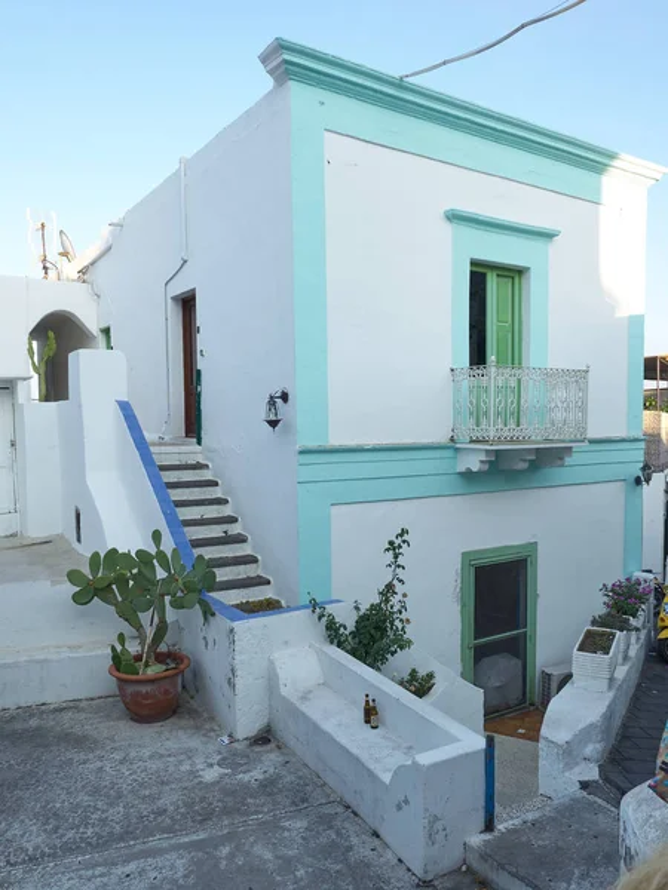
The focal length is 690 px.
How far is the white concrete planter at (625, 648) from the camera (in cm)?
679.5
